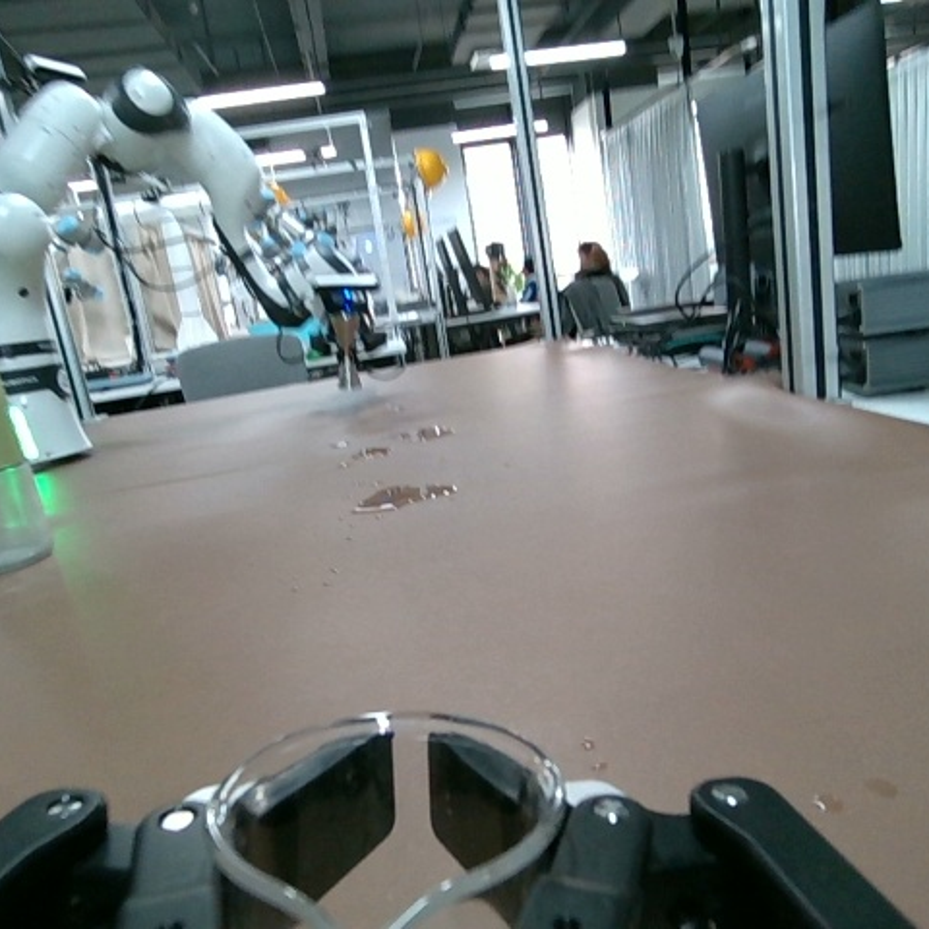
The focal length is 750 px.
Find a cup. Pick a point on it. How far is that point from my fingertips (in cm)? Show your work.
Where the fingertips would meet: pixel (416, 740), depth ≈ 16.4 cm
Cup: pixel (380, 821), depth ≈ 13.9 cm
Ahead = object depth - fingertip depth = 13.9 - 16.4 = -2.5 cm
Right of the fingertips ≈ -0.5 cm
Down from the fingertips ≈ 0.6 cm
Total distance = √(ahead² + right² + down²) = √((-2.5)² + (-0.5)² + 0.6²) = 2.6 cm
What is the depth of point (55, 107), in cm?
109.1
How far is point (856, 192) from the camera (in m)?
1.02
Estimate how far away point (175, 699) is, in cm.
36.3
